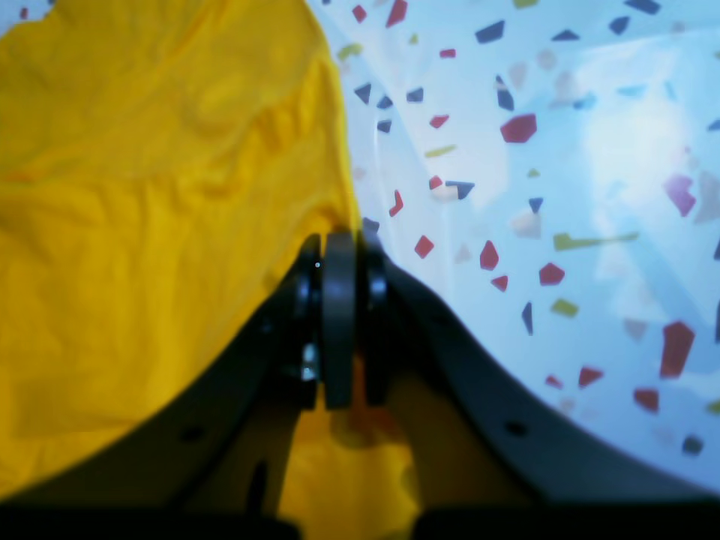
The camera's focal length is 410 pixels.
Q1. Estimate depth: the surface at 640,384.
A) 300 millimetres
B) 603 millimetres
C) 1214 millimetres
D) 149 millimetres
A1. D) 149 millimetres

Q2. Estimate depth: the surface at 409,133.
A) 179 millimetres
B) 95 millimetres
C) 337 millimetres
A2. A) 179 millimetres

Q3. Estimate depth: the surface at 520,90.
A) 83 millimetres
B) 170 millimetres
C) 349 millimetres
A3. B) 170 millimetres

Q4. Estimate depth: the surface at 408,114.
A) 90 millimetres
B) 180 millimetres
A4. B) 180 millimetres

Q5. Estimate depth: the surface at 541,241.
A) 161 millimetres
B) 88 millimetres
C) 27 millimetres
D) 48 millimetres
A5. A) 161 millimetres

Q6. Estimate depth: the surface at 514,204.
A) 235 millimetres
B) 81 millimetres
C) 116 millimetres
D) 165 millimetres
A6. D) 165 millimetres

